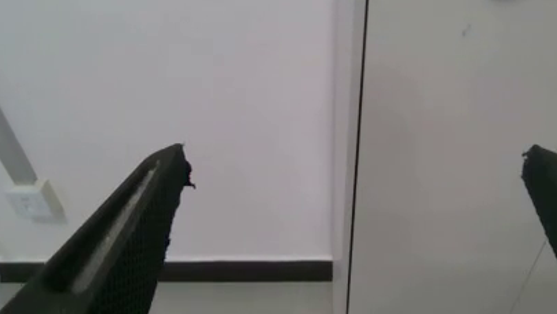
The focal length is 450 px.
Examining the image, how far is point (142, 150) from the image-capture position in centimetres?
74.4

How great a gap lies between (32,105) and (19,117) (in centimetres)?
3.5

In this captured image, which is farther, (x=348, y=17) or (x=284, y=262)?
(x=284, y=262)

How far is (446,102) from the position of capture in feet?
1.263

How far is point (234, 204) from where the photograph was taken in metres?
0.824

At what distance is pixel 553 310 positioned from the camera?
59.4cm

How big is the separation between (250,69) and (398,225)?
1.060 ft

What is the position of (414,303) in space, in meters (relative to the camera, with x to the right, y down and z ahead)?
(0.186, 0.201, 0.589)

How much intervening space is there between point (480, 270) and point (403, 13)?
0.362 m

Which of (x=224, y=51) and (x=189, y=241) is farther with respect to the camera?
(x=189, y=241)

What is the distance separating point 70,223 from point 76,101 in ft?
0.906

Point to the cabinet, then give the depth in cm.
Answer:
(461, 199), 45.8 cm

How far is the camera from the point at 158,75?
2.234 ft

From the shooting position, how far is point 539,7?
0.334 metres

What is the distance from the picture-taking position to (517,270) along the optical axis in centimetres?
53.8

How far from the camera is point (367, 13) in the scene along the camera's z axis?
13.35 inches

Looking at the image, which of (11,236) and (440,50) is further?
(11,236)

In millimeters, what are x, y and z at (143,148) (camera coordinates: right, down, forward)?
(-217, -14, 746)
